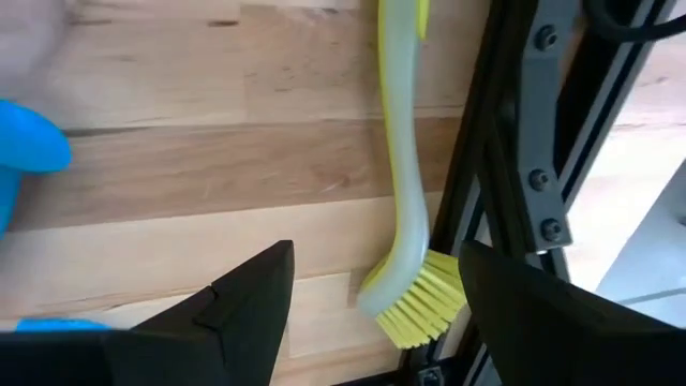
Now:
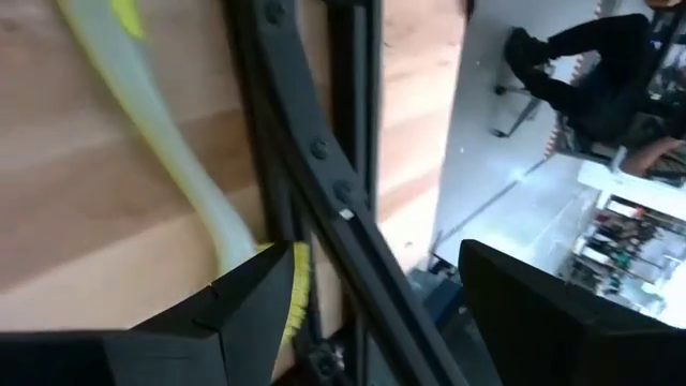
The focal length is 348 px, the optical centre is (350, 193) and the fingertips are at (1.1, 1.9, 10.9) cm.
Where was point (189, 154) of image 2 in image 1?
[411, 146]
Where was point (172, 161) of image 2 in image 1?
[396, 147]
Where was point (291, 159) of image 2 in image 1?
[498, 178]
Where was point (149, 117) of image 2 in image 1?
[396, 107]
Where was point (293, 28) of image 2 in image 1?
[554, 50]
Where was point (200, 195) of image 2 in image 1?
[406, 184]
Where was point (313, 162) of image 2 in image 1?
[527, 191]
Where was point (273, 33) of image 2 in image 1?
[534, 57]
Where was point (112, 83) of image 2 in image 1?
[383, 71]
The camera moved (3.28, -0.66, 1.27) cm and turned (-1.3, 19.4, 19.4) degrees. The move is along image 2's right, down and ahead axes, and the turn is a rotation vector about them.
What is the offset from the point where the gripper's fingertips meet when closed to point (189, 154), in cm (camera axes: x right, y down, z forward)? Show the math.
In image 1: (411, 146)
Lens distortion: small
With the camera's turn undone = (411, 146) rotated by (1.3, -19.4, -19.4) degrees = (274, 140)
Parallax in x = 274 − 189 = 85 px
Pixels from centre = 274 − 350 = -76 px
Depth = (focal length × move right − pixels from centre × move ahead) / parallax = (348 × 3.28 − (-76) × 1.27) / 85 = (1141.44 − (-96.52)) / 85 = 1237.96 / 85 = 14.6 cm
Right of the camera = (x − centre x) × depth / focal length = (189 − 350) × 14.6 / 348 = -6.8 cm
Down from the camera = (y − centre y) × depth / focal length = (154 − 193) × 14.6 / 348 = -1.6 cm
Offset = (right, down, depth) − fingertips = (-6.8, -1.6, 14.6) − (1.1, 1.9, 10.9) = (-7.9, -3.5, 3.7) cm
Would closing now pinch that exact spot? no
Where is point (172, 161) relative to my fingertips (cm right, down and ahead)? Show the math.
In image 1: (396, 147)
Lens distortion: small
With the camera's turn undone = (396, 147) rotated by (1.3, -19.4, -19.4) degrees = (259, 145)
Parallax in x = 259 − 172 = 87 px
Pixels from centre = 259 − 350 = -91 px
Depth = (focal length × move right − pixels from centre × move ahead) / parallax = (348 × 3.28 − (-91) × 1.27) / 87 = (1141.44 − (-115.57)) / 87 = 1257.01 / 87 = 14.4 cm
Right of the camera = (x − centre x) × depth / focal length = (172 − 350) × 14.4 / 348 = -7.4 cm
Down from the camera = (y − centre y) × depth / focal length = (161 − 193) × 14.4 / 348 = -1.3 cm
Offset = (right, down, depth) − fingertips = (-7.4, -1.3, 14.4) − (1.1, 1.9, 10.9) = (-8.5, -3.2, 3.5) cm
Would closing now pinch that exact spot? no
